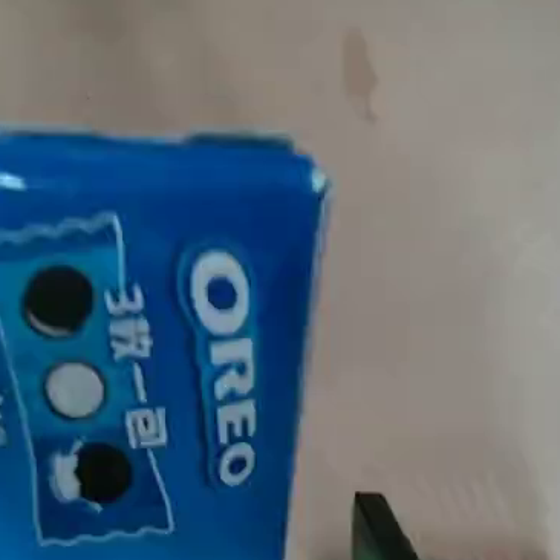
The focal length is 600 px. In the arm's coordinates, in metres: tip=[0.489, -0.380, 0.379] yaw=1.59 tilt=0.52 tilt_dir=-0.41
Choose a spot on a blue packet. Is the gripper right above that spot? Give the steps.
Blue packet: pixel (132, 364)
Going straight down, the gripper lands at: (325, 106)
Offset right in the image ≈ 0.006 m, after correcting for the viewing angle (in raw pixels, the point is left of the landing spot)
Offset up in the image ≈ 0.076 m, after correcting for the viewing angle (in raw pixels, the point is below the landing spot)
Image right, in the arm's axes = (cos(yaw), sin(yaw)) = (cos(1.59), sin(1.59)) = (-0.019, 1.000)
Image up, in the arm's axes = (-sin(yaw), cos(yaw)) = (-1.000, -0.019)
Move = offset right × image right + offset up × image up = 0.006 × (-0.019, 1.000) + 0.076 × (-1.000, -0.019) = (-0.076, 0.005) m
Target = tip + move = (0.489, -0.380) + (-0.076, 0.005) = (0.413, -0.375) m
Distance to move = √((-0.076)² + 0.005²) = 0.076 m
Lined up (within 0.02 m)? 0.076 ≥ 0.02, so no
